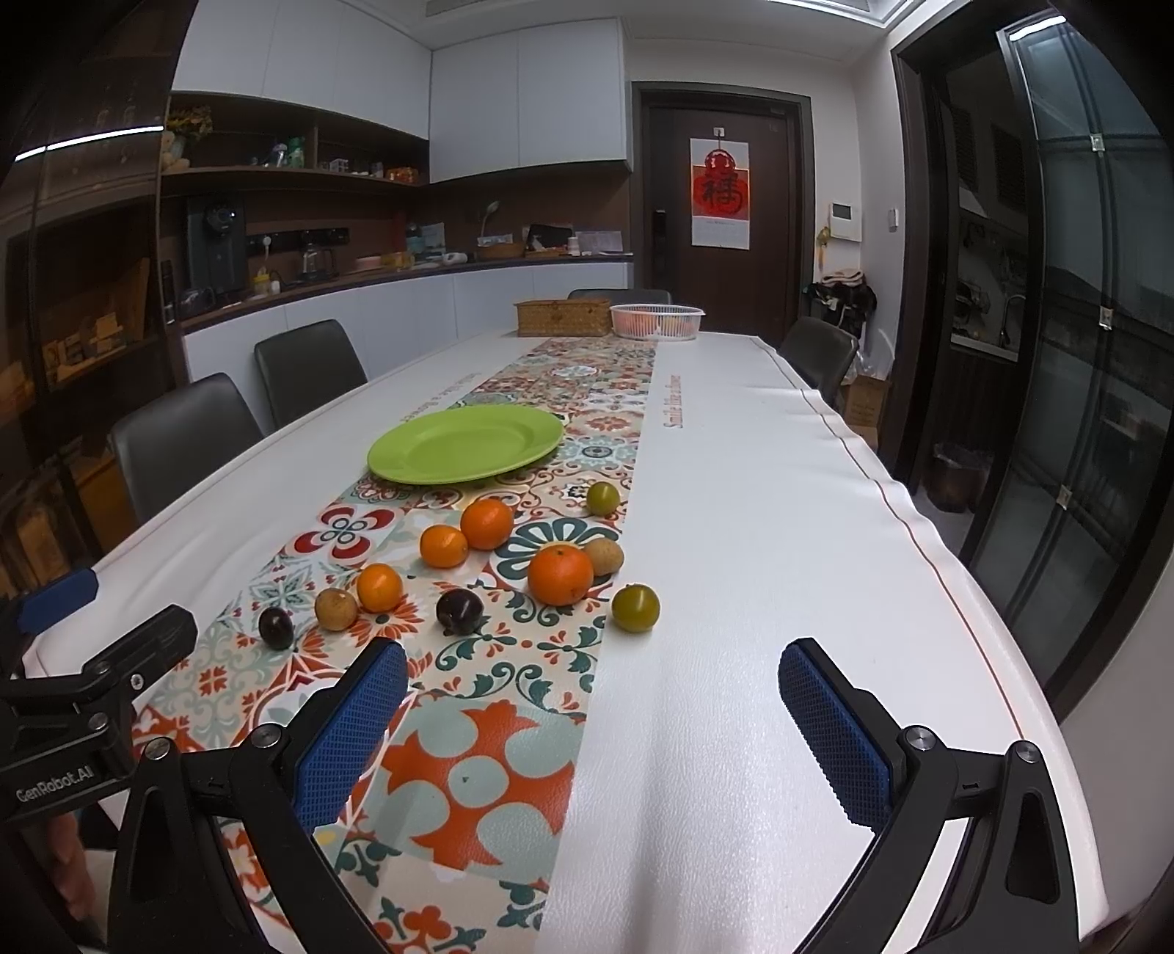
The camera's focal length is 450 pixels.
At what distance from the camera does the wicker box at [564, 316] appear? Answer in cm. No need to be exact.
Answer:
116
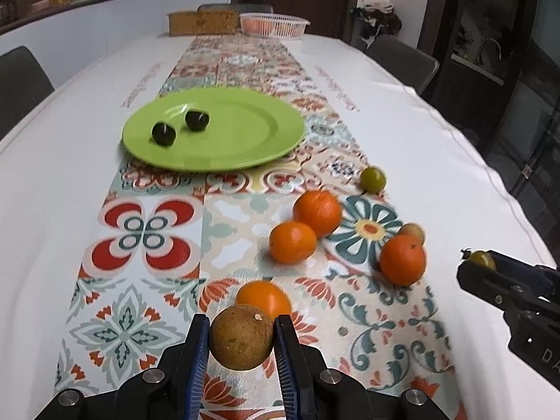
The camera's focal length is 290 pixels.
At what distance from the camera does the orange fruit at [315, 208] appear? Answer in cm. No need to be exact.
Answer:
21
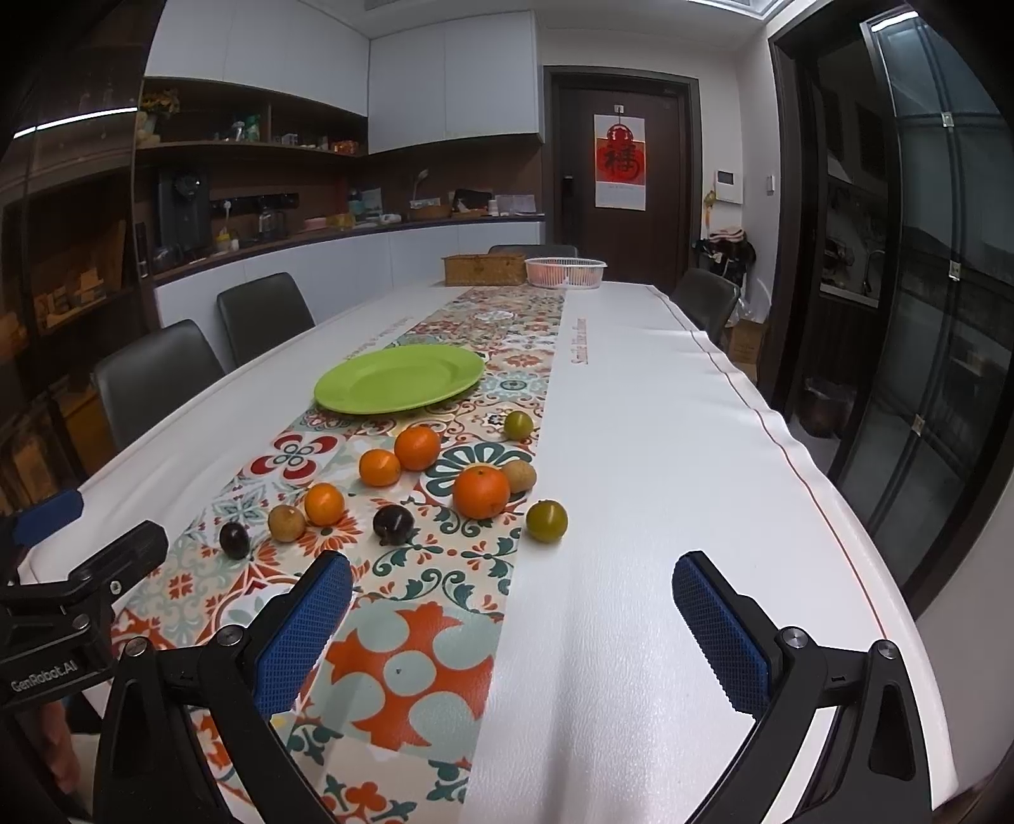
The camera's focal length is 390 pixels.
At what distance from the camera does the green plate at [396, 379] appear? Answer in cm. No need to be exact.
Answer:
50
